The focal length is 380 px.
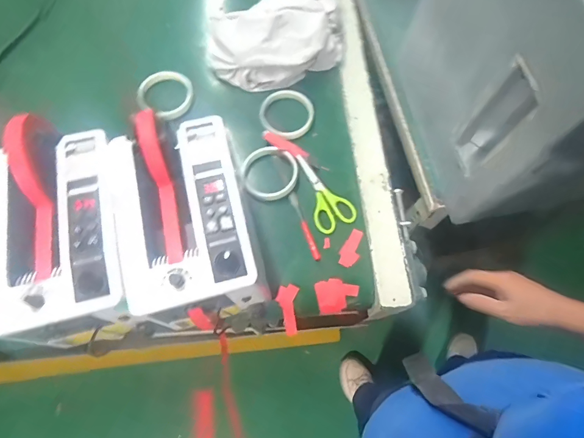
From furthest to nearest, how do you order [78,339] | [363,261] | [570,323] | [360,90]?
[360,90], [363,261], [78,339], [570,323]

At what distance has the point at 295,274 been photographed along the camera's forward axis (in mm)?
534

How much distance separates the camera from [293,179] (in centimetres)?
57.4

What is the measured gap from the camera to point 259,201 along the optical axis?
569mm

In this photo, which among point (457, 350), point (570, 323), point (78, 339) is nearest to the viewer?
point (570, 323)

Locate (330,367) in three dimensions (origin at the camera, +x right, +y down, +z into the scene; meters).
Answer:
(0.121, 0.469, 1.195)

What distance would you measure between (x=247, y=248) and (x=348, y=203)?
0.712ft

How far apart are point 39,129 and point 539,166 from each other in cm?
55.6

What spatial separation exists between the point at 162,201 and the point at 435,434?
38.9 centimetres

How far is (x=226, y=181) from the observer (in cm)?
43.0

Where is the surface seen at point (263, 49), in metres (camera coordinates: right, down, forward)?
(-0.045, -0.267, 0.602)

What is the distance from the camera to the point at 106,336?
46.6cm

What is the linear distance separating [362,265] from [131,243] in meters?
0.306

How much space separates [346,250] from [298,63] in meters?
0.310

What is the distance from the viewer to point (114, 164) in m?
0.435

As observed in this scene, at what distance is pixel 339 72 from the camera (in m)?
0.638

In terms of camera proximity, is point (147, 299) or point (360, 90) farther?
point (360, 90)

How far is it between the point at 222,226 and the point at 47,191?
0.198m

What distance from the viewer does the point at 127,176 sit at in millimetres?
426

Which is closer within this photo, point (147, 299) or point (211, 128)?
point (147, 299)

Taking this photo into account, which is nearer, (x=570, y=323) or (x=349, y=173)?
(x=570, y=323)

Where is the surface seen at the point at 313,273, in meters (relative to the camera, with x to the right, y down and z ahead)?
(0.030, 0.076, 0.534)

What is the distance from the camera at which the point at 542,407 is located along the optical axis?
25.1 cm
